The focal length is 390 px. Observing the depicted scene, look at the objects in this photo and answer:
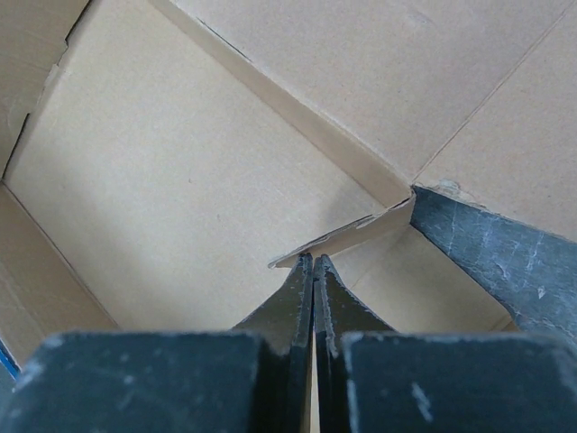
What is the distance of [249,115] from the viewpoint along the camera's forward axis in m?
0.222

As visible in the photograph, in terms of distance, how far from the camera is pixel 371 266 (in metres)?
0.196

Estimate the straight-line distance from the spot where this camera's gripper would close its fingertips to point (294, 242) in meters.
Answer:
0.065

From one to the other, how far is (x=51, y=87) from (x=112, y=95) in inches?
2.32

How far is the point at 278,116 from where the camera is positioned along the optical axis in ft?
0.705

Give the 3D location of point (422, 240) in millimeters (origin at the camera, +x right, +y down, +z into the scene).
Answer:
(65, 12, 184)

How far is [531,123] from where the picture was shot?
11.8 centimetres

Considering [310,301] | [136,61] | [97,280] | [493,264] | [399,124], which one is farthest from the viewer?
[97,280]

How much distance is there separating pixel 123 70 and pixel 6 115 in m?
0.095

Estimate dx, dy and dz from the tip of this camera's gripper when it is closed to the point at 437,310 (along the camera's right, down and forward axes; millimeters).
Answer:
(62, 28, 34)

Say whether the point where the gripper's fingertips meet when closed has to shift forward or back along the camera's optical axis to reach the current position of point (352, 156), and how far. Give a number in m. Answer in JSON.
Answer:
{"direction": "forward", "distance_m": 0.046}

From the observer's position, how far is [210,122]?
234 millimetres

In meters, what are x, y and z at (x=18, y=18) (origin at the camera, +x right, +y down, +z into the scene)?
(-0.164, -0.121, 0.250)

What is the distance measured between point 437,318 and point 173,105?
0.639 ft

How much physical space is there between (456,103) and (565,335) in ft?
0.376

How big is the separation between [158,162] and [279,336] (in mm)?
202

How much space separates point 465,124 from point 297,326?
9.4cm

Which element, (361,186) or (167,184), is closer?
(361,186)

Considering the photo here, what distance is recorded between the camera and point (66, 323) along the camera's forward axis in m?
0.243

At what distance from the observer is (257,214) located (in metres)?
0.222

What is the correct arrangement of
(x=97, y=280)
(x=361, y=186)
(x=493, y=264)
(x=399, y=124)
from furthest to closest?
(x=97, y=280), (x=361, y=186), (x=493, y=264), (x=399, y=124)

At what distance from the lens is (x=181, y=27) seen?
0.240 metres

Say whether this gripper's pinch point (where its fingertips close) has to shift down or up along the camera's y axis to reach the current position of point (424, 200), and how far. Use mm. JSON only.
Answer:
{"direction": "up", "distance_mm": 25}

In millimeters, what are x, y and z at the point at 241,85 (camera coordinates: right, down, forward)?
(-26, -74, 224)

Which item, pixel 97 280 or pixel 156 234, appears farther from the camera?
pixel 97 280

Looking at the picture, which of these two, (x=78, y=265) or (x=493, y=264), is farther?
(x=78, y=265)

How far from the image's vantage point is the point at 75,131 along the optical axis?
0.922ft
